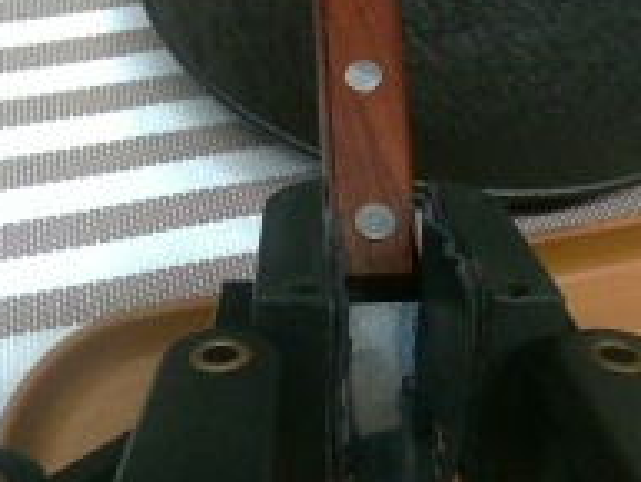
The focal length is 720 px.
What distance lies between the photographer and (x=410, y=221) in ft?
0.310

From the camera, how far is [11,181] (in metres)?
0.200

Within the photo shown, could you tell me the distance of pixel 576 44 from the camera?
224 millimetres

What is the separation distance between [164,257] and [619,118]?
131 millimetres

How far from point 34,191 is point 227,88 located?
0.061 meters

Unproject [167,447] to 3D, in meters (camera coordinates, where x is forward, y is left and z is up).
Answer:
(0.060, 0.013, -0.017)

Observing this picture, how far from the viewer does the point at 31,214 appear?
0.640 ft

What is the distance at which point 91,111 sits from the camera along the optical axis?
0.214 metres

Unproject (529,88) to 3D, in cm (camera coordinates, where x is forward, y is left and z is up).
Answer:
(21.4, -6.2, 4.5)

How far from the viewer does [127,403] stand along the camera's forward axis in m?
0.167

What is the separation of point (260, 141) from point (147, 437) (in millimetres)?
156

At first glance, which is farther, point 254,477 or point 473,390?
point 473,390

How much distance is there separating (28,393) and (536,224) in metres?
0.134

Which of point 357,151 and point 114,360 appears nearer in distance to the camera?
point 357,151

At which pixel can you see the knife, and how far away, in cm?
[357,54], 10.1 cm

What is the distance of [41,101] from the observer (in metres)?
0.215

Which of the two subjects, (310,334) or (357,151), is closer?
(310,334)

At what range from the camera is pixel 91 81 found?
8.64 inches
